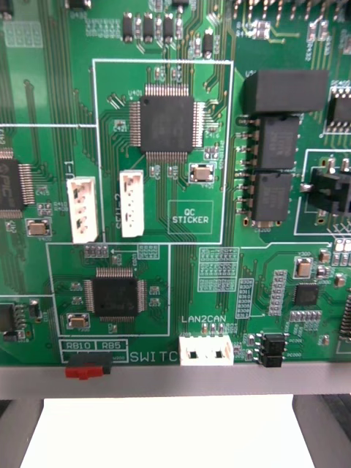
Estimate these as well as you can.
**real length of the white connector in centimeters?**
1.2 centimetres

